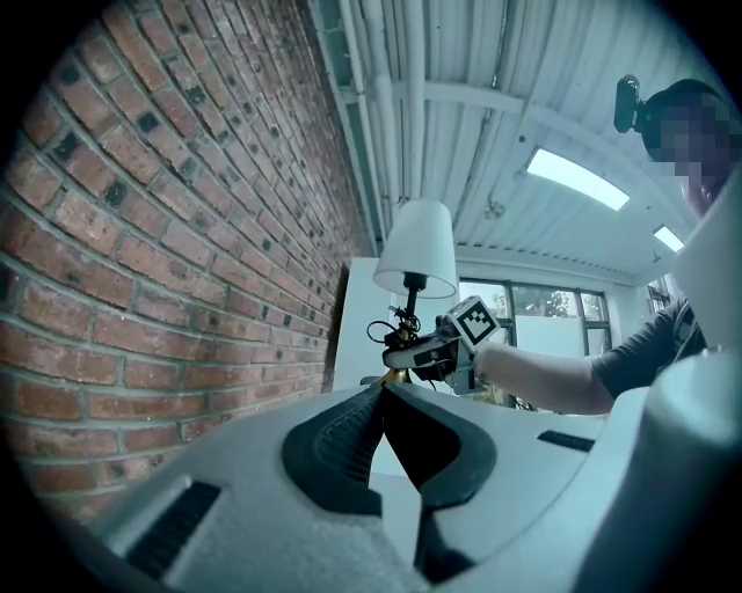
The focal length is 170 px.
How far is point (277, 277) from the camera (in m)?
0.502
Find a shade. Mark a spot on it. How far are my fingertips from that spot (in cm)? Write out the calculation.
Where the fingertips would meet: pixel (388, 378), depth ≈ 11.0 cm
Shade: pixel (421, 240), depth ≈ 27.5 cm
Ahead = object depth − fingertip depth = 27.5 − 11.0 = 16.5 cm
Right of the fingertips ≈ 6.5 cm
Down from the fingertips ≈ -14.8 cm
Straight-line distance = √(ahead² + right² + down²) = √(16.5² + 6.5² + (-14.8)²) = 23.1 cm
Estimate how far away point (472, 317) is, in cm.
25.1
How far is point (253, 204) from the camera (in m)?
0.364
